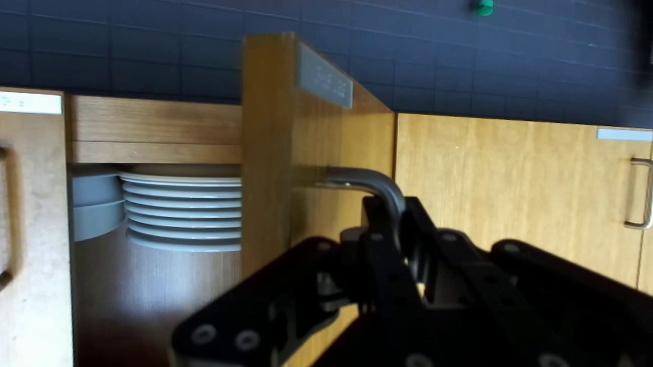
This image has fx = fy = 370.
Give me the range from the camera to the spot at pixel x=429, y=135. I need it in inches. 16.5 inches
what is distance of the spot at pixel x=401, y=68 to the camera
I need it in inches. 28.8 inches
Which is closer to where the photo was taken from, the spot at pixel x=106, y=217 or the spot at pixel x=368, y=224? the spot at pixel x=368, y=224
